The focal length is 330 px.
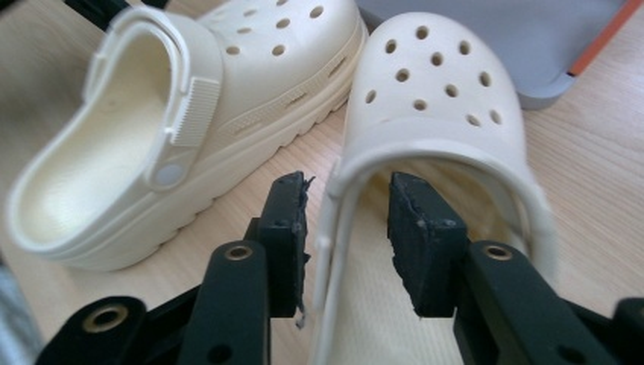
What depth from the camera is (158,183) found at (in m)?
0.183

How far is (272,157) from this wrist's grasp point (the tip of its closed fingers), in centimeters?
13.9

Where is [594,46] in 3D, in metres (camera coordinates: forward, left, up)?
(0.203, -0.170, 0.084)

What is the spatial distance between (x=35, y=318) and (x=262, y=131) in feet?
0.647

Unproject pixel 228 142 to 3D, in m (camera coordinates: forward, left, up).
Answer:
(0.203, 0.057, 0.024)

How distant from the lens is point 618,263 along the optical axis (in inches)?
7.13

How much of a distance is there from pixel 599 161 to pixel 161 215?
0.274 m

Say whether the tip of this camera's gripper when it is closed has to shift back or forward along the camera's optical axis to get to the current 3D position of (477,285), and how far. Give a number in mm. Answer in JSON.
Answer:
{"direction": "back", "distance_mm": 48}

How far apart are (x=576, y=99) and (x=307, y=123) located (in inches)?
7.26

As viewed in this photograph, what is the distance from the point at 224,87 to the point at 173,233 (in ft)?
0.357

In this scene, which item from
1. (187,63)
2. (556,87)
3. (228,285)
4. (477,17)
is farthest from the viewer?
(477,17)

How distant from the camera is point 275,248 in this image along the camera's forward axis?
0.075 metres

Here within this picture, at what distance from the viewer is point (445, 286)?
7.5 centimetres

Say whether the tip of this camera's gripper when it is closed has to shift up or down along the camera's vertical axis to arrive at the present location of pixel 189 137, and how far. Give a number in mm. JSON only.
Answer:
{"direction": "up", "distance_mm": 30}

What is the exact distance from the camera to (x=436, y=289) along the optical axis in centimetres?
7.5

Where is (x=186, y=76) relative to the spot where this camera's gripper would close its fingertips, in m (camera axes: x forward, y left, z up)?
(0.042, 0.072, 0.056)

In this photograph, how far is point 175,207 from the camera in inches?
8.15

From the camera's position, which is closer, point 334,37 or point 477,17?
point 334,37

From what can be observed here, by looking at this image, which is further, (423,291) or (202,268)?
(202,268)

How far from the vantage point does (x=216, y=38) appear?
0.176 metres

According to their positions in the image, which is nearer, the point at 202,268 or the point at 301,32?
the point at 301,32

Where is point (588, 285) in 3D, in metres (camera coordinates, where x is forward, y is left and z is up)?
(0.180, -0.146, -0.056)

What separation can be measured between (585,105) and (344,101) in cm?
16.3

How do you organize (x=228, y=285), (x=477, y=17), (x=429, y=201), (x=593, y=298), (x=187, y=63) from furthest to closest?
1. (x=477, y=17)
2. (x=593, y=298)
3. (x=187, y=63)
4. (x=429, y=201)
5. (x=228, y=285)

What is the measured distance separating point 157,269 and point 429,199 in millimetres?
200

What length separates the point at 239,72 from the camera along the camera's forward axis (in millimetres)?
178

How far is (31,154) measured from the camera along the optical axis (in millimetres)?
277
